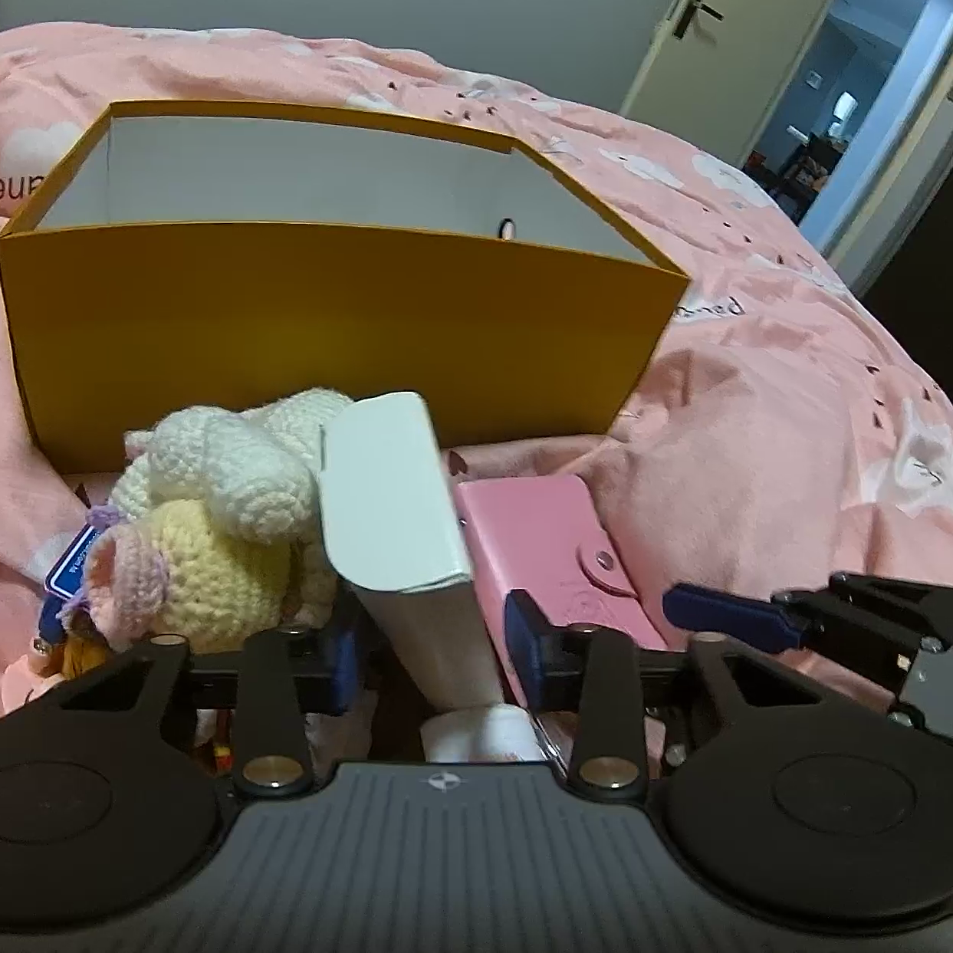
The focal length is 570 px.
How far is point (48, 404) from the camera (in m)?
0.196
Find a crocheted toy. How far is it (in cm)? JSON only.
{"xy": [211, 524], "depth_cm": 14.8}
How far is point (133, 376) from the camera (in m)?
0.205
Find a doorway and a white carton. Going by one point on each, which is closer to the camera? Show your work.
Doorway: at (846, 95), depth ≈ 306.4 cm
White carton: at (395, 509), depth ≈ 12.7 cm
Depths: 12.7 < 306.4
Closer: white carton
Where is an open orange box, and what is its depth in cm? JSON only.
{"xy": [326, 325], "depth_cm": 21.8}
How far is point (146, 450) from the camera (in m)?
0.164
